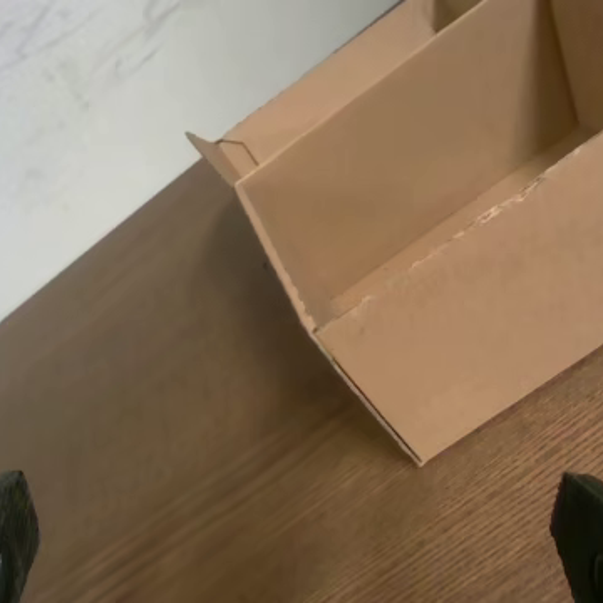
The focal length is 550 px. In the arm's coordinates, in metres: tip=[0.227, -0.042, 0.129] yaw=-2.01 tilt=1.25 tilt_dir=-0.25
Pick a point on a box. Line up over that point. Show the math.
Box: at (531, 156)
Going straight down, the gripper lands: below the picture
Gap right in the picture ≈ 0.079 m
Gap up in the picture ≈ 0.253 m
Picture right, in the arm's axes = (cos(yaw), sin(yaw)) = (cos(-2.01), sin(-2.01)) = (-0.425, -0.905)
Picture up, in the arm's axes = (-sin(yaw), cos(yaw)) = (0.905, -0.425)
Move = gap right · picture right + gap up · picture up = 0.079 · (-0.425, -0.905) + 0.253 · (0.905, -0.425) = (0.195, -0.179) m
Target = tip + move = (0.227, -0.042) + (0.195, -0.179) = (0.422, -0.221) m
Length of the move = √(0.195² + (-0.179)²) = 0.265 m
Lined up before the move (within 0.02 m)? 0.265 ≥ 0.02, so no
